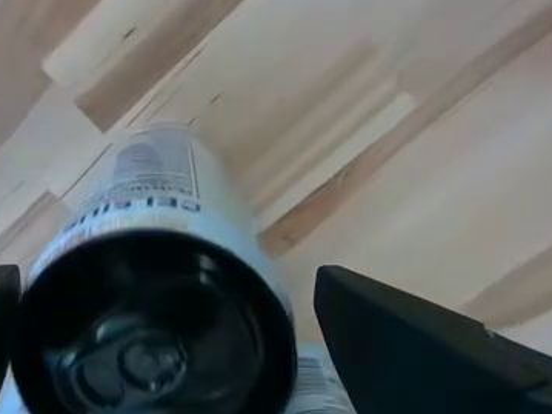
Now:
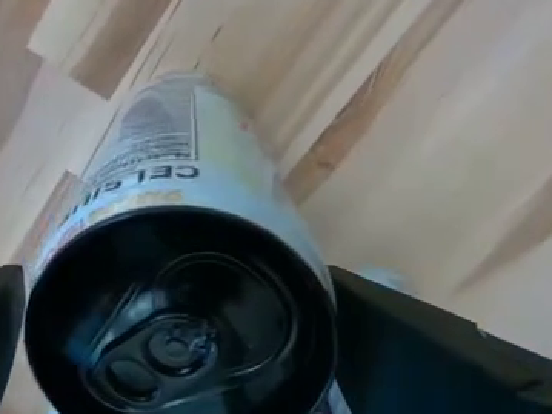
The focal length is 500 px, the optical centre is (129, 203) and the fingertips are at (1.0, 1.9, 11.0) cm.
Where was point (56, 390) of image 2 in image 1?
[30, 385]
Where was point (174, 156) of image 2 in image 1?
[178, 191]
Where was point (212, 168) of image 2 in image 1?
[211, 207]
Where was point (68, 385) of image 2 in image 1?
[38, 384]
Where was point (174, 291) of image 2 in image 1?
[157, 309]
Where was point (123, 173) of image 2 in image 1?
[132, 196]
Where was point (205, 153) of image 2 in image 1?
[204, 194]
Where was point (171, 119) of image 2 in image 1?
[168, 161]
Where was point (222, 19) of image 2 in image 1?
[221, 88]
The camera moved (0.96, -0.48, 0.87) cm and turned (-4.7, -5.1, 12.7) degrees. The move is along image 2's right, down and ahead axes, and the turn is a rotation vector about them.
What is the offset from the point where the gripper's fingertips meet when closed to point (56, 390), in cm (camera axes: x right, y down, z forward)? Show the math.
Same point in image 1: (30, 385)
Lens distortion: small
Corrected for the turn = (30, 385) rotated by (4.7, 5.1, -12.7) degrees = (113, 350)
Parallax in x = 113 - 56 = 57 px
Pixels from centre = 113 - 129 = -16 px
Depth = (focal length × move right - pixels from centre × move ahead) / parallax = (500 × 0.96 - (-16) × 0.87) / 57 = (480 - (-13.92)) / 57 = 493.92 / 57 = 8.7 cm
Right of the camera = (x - centre x) × depth / focal length = (56 - 129) × 8.7 / 500 = -1.3 cm
Down from the camera = (y - centre y) × depth / focal length = (390 - 203) × 8.7 / 500 = 3.3 cm
From the fingertips = (right, down, depth) - fingertips = (-1.3, 3.3, 8.7) - (1.0, 1.9, 11.0) = (-2.3, 1.4, -2.3) cm
If I closed now, would that point be between the fingertips? maybe
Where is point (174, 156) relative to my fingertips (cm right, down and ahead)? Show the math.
Same point in image 1: (178, 191)
Lens distortion: small
Corrected for the turn = (178, 191) rotated by (4.7, 5.1, -12.7) degrees = (215, 134)
Parallax in x = 215 - 174 = 41 px
Pixels from centre = 215 - 129 = 86 px
Depth = (focal length × move right - pixels from centre × move ahead) / parallax = (500 × 0.96 - 86 × 0.87) / 41 = (480 - 74.82) / 41 = 405.18 / 41 = 9.9 cm
Right of the camera = (x - centre x) × depth / focal length = (174 - 129) × 9.9 / 500 = 0.9 cm
Down from the camera = (y - centre y) × depth / focal length = (156 - 203) × 9.9 / 500 = -0.9 cm
From the fingertips = (right, down, depth) - fingertips = (0.9, -0.9, 9.9) - (1.0, 1.9, 11.0) = (-0.1, -2.8, -1.1) cm
If I closed now, would that point be between the fingertips? no
